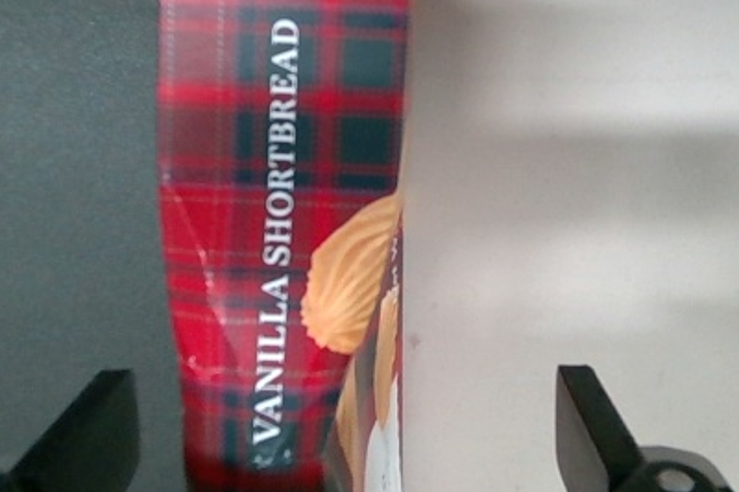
end effector tip to the box @ (283, 226) distance:
63 mm.
